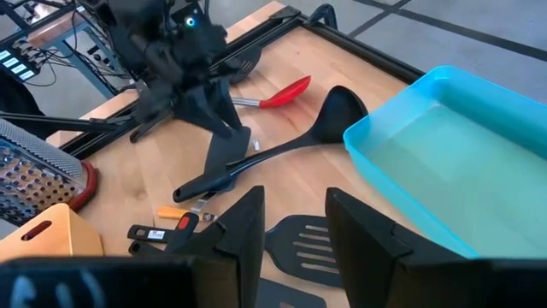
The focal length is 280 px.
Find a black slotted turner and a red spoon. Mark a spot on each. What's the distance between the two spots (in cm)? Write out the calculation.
Black slotted turner: pixel (299, 244), depth ≈ 33.8 cm
Red spoon: pixel (286, 92), depth ≈ 51.0 cm
Difference across the image ≈ 22.1 cm
Depth difference = 51.0 - 33.8 = 17.2 cm
Straight-line distance = √(difference across the image² + depth difference²) = √(22.1² + 17.2²) = 28.0 cm
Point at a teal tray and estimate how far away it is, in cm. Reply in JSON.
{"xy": [453, 154], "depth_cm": 36.6}
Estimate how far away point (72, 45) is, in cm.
157.2
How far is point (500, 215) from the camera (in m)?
0.308
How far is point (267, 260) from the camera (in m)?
0.360
